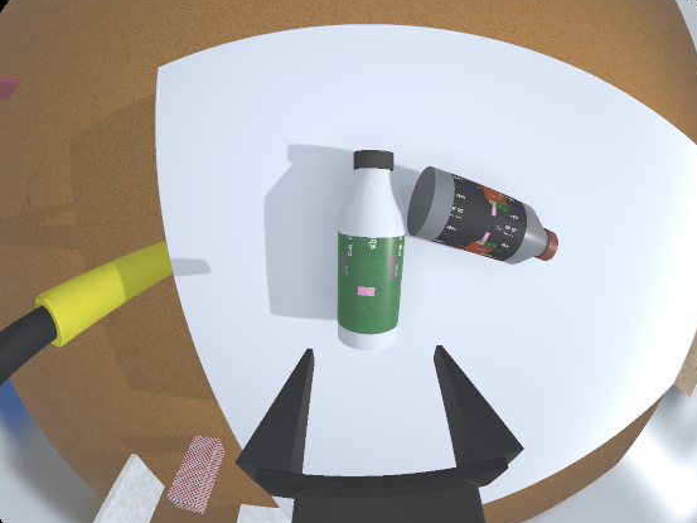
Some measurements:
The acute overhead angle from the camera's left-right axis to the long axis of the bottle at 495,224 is 14 deg.
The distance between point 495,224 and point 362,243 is 4 inches.
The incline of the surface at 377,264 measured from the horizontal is 4 deg.
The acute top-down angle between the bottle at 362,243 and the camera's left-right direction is 89 deg.
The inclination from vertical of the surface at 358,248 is 63 deg.
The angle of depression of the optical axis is 75 deg.
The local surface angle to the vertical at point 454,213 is 85 deg.
